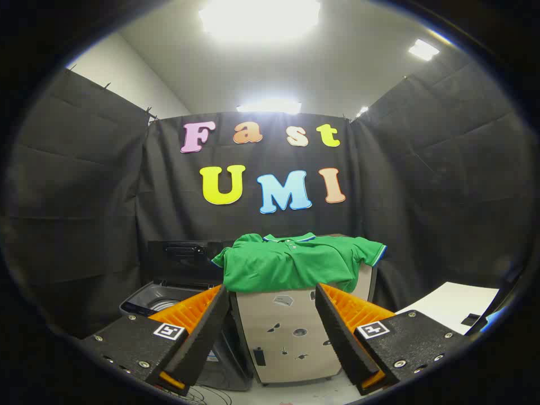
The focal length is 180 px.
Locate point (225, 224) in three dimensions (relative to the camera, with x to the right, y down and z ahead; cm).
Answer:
(-27.8, 15.2, 111.3)

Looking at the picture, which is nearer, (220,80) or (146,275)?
(146,275)

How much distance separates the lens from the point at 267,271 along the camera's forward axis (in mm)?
386

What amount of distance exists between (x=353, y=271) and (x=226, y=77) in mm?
2793

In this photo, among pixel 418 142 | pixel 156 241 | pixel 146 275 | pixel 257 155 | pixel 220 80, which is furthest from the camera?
pixel 220 80

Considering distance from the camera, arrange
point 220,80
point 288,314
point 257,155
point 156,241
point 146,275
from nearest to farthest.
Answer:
point 288,314, point 156,241, point 146,275, point 257,155, point 220,80

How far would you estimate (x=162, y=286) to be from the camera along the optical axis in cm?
60.8

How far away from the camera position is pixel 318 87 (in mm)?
2187

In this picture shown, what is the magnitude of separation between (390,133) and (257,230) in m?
1.184

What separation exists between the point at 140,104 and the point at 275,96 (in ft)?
6.427

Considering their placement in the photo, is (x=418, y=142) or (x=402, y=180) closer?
(x=418, y=142)

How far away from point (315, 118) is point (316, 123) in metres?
0.067

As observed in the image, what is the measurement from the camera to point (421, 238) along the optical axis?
748mm

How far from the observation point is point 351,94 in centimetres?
225.8

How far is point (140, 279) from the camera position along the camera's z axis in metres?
0.827

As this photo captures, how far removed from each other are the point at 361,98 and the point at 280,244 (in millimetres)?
3158

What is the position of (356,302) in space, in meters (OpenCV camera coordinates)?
(0.059, 0.079, 0.099)

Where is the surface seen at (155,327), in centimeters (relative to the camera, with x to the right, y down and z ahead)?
(-6.1, 7.4, 6.0)

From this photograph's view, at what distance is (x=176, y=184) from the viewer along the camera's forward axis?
110.5cm

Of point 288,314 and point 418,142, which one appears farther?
point 418,142

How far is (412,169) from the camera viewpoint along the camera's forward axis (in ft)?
2.717

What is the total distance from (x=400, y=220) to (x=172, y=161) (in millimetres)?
1550

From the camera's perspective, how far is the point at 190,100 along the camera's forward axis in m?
2.274
